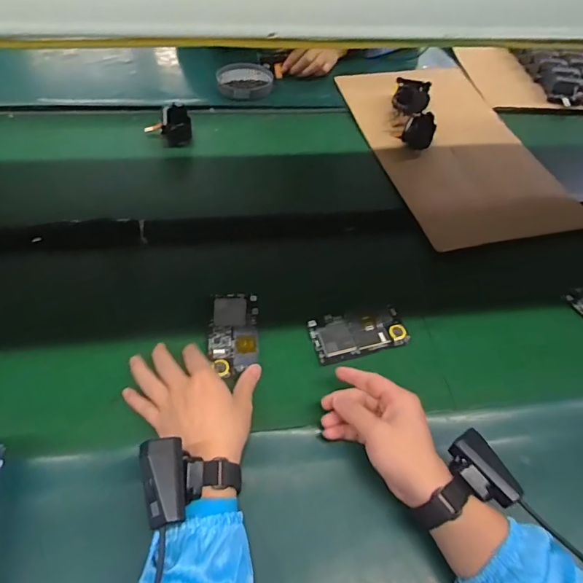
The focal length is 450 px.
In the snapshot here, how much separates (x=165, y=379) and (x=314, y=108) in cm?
63.4

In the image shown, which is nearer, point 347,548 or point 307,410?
point 347,548

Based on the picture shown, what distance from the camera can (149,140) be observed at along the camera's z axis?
0.797 meters

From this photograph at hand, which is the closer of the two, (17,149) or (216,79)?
(17,149)

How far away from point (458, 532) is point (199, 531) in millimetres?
230

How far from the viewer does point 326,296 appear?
706 millimetres

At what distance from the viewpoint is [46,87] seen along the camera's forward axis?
898 mm

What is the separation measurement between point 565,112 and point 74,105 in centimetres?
100.0

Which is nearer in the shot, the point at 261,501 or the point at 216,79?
the point at 261,501

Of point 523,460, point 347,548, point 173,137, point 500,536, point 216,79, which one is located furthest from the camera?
point 216,79

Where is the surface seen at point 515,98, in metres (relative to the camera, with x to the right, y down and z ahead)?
(0.479, -0.412, 0.963)

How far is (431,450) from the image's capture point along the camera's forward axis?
0.431 metres

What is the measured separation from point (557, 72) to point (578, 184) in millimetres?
252

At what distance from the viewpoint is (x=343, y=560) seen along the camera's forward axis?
0.438 m

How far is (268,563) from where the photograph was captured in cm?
43.2

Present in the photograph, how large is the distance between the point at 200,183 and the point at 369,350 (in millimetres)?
448

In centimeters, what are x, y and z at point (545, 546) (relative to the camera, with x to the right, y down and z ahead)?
(21.7, 21.8, 38.6)

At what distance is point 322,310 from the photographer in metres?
0.702

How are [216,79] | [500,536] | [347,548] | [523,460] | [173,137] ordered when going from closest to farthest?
[500,536] → [347,548] → [523,460] → [173,137] → [216,79]

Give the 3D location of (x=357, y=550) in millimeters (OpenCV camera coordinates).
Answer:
(65, 254, 442)

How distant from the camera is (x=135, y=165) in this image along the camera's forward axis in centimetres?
78.5

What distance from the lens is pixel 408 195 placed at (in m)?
0.833

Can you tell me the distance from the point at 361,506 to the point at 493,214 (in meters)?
0.519
